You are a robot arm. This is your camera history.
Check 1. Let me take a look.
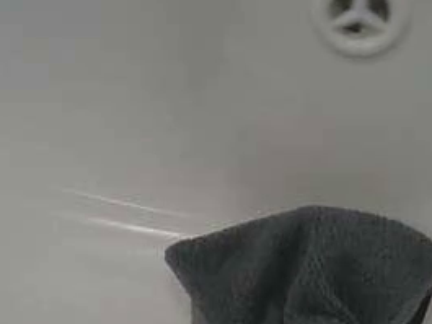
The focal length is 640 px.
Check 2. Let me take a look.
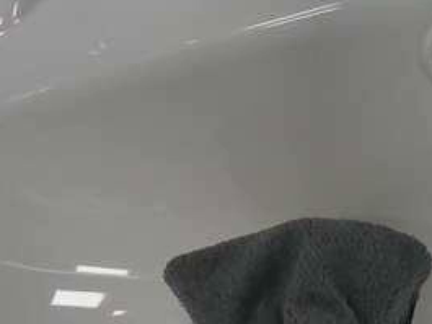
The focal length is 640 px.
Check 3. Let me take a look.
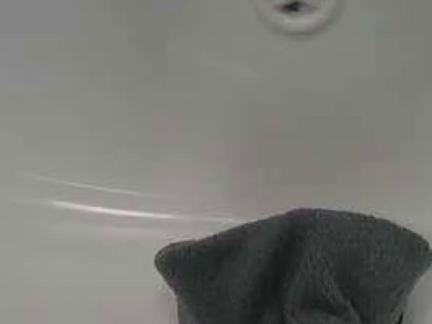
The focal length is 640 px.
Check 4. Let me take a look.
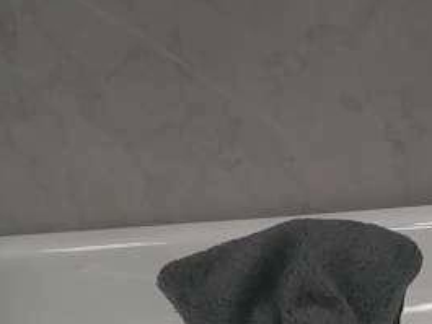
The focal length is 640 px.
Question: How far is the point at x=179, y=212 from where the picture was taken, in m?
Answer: 0.406

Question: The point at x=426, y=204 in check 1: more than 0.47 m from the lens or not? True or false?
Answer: False

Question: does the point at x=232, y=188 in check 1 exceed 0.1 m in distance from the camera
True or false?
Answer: True

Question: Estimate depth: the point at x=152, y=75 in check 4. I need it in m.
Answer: 0.377

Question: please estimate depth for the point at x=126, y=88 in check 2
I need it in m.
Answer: 0.253

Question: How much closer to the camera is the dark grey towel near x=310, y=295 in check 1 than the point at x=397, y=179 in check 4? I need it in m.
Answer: 0.209

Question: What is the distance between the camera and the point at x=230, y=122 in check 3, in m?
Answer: 0.242

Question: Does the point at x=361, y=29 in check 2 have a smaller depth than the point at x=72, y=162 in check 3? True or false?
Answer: True

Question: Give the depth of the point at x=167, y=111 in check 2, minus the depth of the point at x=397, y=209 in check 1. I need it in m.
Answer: 0.035

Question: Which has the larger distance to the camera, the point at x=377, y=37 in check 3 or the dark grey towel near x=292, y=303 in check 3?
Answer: point at x=377, y=37 in check 3

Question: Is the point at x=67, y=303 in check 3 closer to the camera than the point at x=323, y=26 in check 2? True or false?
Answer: False

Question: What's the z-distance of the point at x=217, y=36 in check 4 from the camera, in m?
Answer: 0.367

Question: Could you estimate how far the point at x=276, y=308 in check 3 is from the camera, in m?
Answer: 0.187

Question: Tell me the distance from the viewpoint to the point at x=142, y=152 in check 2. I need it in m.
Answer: 0.266

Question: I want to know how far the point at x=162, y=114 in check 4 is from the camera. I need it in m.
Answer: 0.385

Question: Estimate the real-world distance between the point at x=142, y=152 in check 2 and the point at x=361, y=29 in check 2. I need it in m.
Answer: 0.101

